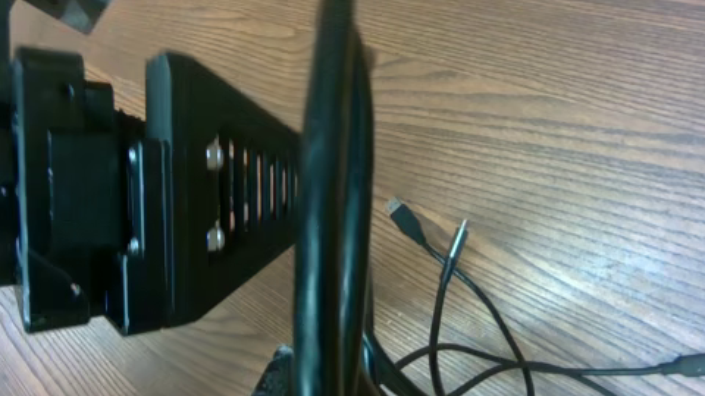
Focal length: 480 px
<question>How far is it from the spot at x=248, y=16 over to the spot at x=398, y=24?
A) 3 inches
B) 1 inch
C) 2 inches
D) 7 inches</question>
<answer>D</answer>
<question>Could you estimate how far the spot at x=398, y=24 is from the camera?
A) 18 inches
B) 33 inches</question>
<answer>A</answer>
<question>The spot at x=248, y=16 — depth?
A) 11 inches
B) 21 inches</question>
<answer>B</answer>
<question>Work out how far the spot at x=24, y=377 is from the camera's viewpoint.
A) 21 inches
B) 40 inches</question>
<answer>A</answer>
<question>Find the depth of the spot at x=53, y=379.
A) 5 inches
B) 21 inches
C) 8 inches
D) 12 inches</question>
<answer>B</answer>
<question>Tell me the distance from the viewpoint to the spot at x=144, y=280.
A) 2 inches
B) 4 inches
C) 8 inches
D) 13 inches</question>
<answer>B</answer>
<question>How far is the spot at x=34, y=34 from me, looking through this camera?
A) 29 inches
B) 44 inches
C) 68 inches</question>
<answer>A</answer>
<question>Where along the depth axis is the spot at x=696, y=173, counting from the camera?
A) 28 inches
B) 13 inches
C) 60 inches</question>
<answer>B</answer>
